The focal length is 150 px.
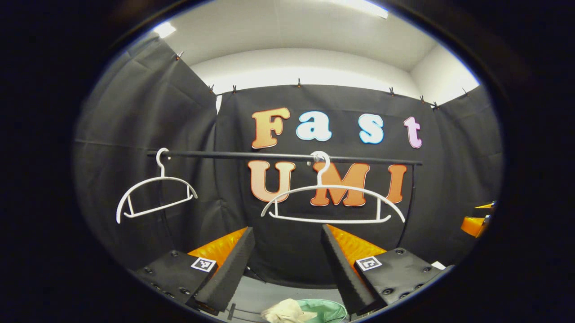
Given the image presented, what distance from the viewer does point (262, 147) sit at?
972mm

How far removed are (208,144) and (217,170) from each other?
23.1 centimetres

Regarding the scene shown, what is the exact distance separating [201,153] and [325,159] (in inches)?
11.84

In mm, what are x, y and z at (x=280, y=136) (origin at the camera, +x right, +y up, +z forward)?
(-40, 211, 971)

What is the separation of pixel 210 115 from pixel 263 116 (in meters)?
0.462

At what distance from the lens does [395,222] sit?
0.687m

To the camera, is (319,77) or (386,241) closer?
(386,241)

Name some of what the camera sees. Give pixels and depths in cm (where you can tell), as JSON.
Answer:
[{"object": "rail", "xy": [278, 155], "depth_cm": 32.6}, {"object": "white hanger", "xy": [332, 202]}, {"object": "cream shirt", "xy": [285, 311]}, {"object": "green laundry hamper", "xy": [325, 310]}]

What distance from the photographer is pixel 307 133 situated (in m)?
0.928

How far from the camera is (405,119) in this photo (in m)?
0.708

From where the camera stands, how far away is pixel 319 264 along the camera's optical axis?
854mm

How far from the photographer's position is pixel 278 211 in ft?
2.952

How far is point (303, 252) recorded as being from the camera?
88.3 centimetres

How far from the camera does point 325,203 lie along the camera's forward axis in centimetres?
84.3

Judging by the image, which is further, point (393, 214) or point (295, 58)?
point (295, 58)

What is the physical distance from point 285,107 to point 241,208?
90.6cm

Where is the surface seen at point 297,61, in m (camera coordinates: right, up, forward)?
(0.113, 1.218, 1.146)
